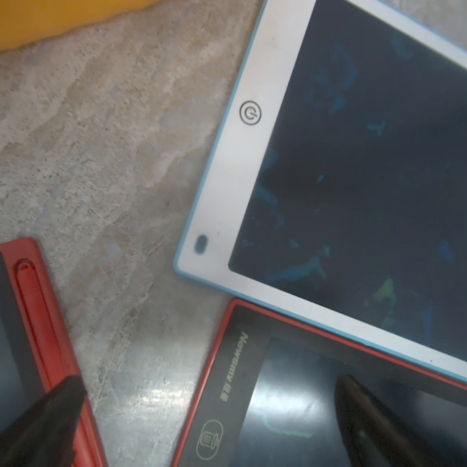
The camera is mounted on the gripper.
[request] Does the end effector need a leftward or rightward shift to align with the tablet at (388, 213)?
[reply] right
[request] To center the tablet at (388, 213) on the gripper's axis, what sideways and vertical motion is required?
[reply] Move the gripper 10.5 centimetres to the right and 3.0 centimetres up.
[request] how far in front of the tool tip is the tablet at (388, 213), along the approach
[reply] 8.2 centimetres along the approach axis.
